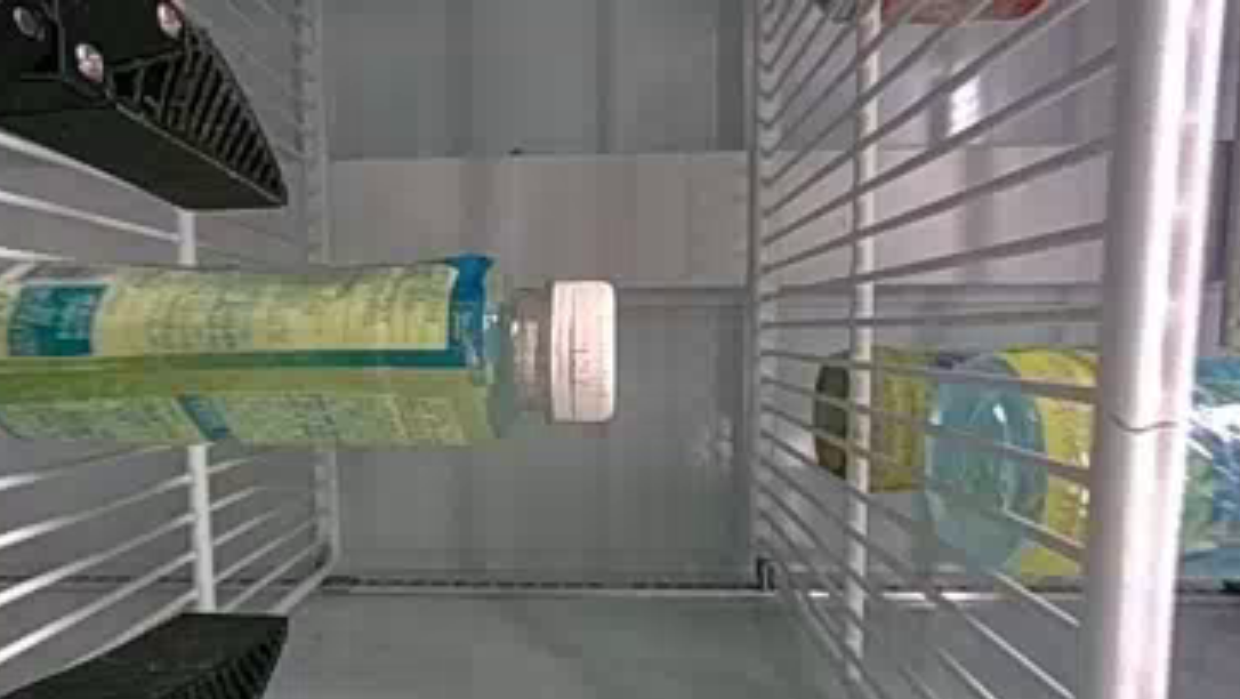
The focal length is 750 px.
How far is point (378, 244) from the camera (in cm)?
47.9
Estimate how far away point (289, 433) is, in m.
0.210
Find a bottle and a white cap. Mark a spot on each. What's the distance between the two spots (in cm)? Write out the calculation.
Bottle: pixel (361, 354), depth: about 19.3 cm
White cap: pixel (584, 299), depth: about 20.6 cm
Gap across the image: about 6.0 cm
Depth gap = 20.6 - 19.3 = 1.3 cm
Distance = sqrt(gap across the image^2 + depth gap^2) = sqrt(6.0^2 + 1.3^2) = 6.1 cm
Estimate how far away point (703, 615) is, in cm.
42.8
